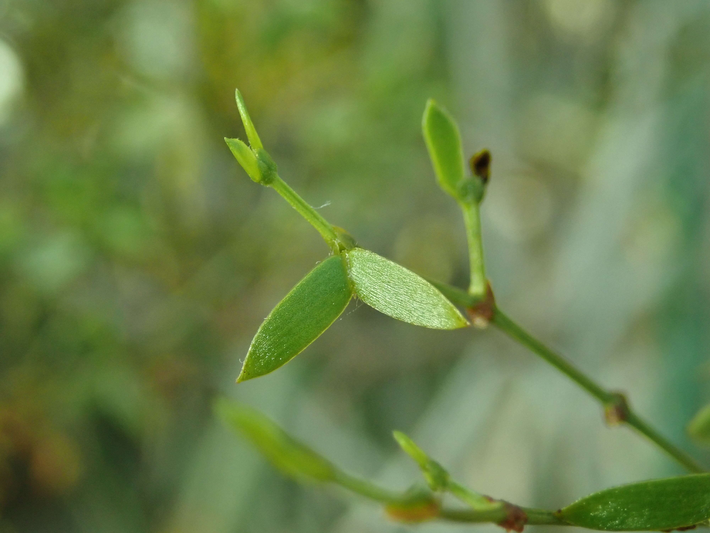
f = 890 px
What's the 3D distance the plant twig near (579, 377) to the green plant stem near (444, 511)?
About 0.9 inches apart.
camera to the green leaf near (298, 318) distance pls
Estimated at 2.6 inches.
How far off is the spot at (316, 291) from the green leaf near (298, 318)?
About 0.1 inches apart.
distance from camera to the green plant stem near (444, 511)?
That's 2.4 inches.
